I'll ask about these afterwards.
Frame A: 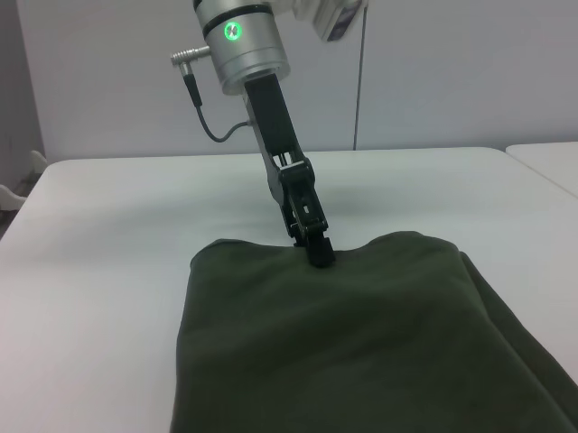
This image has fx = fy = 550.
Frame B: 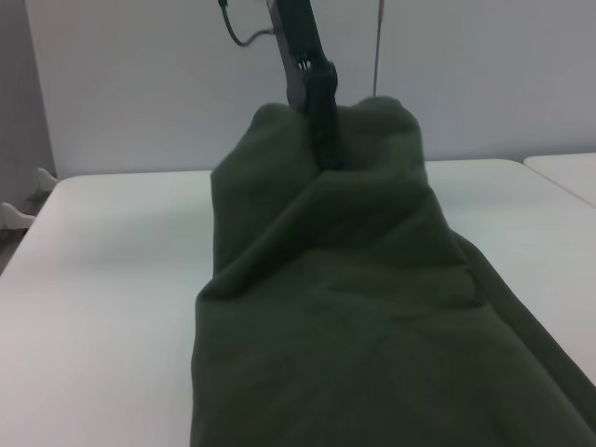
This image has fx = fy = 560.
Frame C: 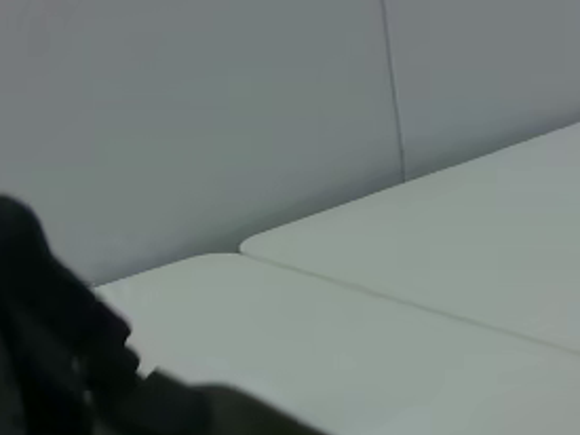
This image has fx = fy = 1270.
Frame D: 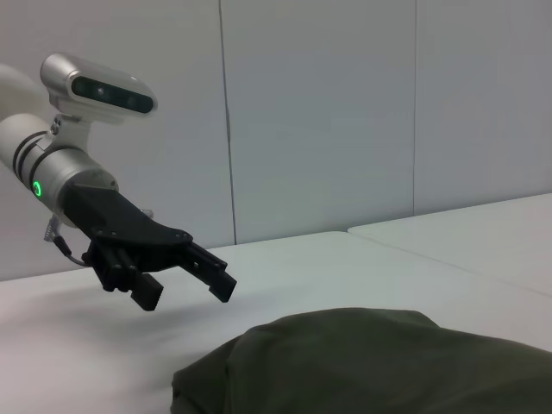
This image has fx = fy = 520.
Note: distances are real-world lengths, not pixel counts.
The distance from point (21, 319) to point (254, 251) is 0.36 m.
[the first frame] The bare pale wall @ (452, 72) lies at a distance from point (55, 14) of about 0.51 m.
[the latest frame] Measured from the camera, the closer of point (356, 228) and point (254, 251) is point (254, 251).
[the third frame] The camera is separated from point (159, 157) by 0.95 m.
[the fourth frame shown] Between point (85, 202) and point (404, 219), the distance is 0.70 m.
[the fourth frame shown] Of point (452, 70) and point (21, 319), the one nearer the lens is point (21, 319).
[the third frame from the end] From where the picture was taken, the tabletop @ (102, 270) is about 0.50 m away.
